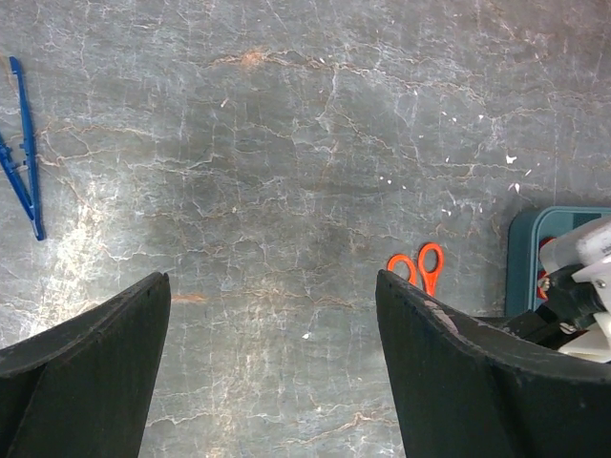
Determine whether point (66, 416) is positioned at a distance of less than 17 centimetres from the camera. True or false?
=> True.
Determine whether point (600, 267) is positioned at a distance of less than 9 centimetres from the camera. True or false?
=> False.
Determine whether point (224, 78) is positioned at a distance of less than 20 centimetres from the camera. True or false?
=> False.
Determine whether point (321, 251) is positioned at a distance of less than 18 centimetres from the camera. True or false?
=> False.
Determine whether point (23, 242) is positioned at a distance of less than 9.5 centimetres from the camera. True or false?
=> False.
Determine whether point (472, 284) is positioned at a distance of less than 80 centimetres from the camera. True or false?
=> True.
